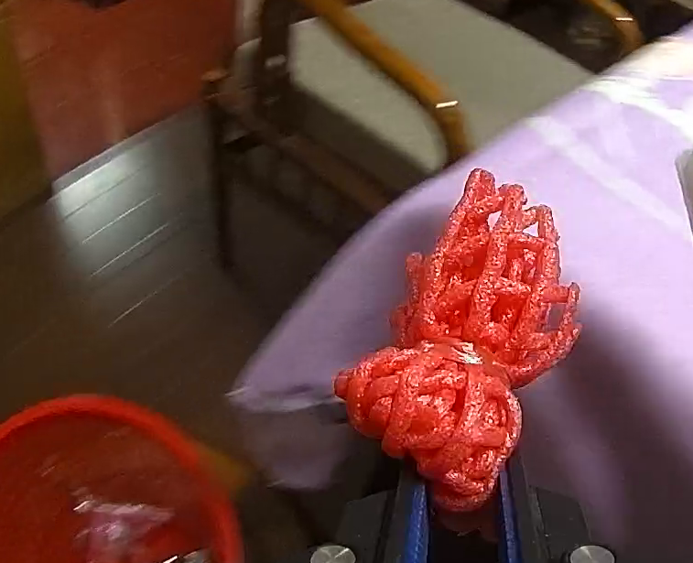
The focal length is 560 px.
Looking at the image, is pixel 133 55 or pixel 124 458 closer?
pixel 124 458

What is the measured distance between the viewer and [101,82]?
6.118ft

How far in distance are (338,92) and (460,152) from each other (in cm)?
23.7

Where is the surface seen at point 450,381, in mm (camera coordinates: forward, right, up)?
(102, 19, -19)

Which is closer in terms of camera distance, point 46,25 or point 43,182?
point 43,182

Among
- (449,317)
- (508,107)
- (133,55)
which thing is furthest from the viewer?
(133,55)

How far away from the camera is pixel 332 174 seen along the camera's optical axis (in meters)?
0.738

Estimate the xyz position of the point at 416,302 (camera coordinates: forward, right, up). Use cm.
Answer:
(11.6, 1.5, -0.4)

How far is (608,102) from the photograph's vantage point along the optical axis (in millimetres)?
258

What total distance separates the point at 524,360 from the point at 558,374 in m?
0.075

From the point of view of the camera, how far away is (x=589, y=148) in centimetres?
22.8

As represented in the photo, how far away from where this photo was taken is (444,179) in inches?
8.17

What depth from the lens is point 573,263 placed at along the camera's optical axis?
7.20 inches

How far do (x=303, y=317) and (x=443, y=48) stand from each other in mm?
709

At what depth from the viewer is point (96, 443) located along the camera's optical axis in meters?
0.365

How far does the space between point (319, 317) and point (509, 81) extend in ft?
2.204

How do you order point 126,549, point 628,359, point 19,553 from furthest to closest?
point 126,549 → point 19,553 → point 628,359

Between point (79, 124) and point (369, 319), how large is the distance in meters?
1.795

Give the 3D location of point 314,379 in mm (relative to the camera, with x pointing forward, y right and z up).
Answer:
(236, -14, -41)

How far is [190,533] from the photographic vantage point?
379 mm

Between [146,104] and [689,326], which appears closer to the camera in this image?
[689,326]

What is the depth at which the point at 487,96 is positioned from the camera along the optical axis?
2.422 ft

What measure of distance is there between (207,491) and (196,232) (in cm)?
101.7
